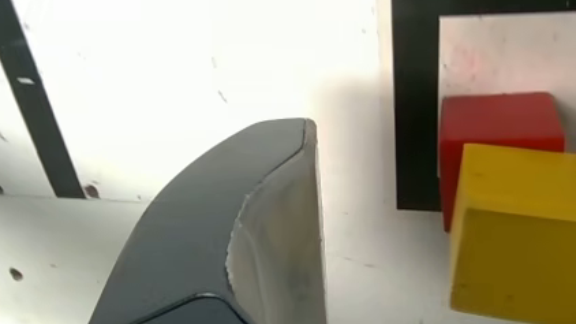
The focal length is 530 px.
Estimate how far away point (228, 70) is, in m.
0.232
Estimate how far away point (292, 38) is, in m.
0.218
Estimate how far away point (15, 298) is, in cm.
35.4
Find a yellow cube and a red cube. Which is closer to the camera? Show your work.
Yellow cube: at (533, 234), depth: about 15.0 cm
Red cube: at (501, 122), depth: about 18.9 cm
Depths: 15.0 < 18.9
Closer to the camera: yellow cube
